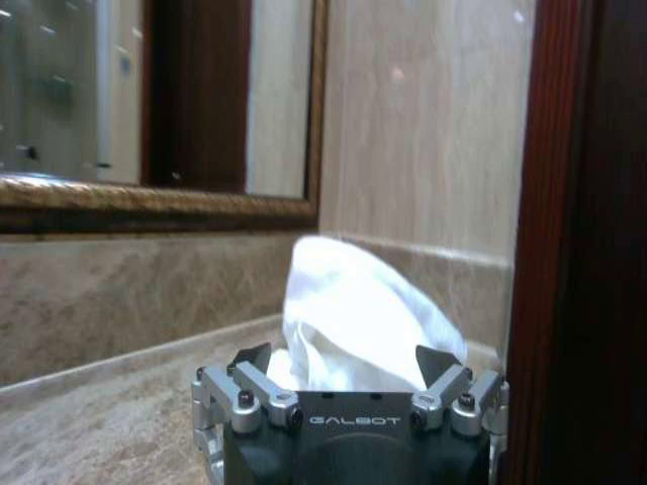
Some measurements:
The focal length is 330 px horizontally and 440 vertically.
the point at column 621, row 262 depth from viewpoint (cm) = 52.3
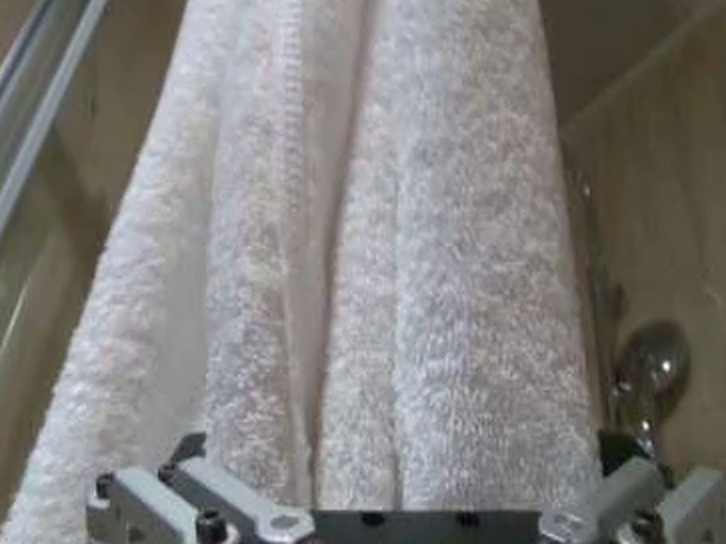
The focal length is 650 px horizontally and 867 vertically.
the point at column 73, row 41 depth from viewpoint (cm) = 49.2
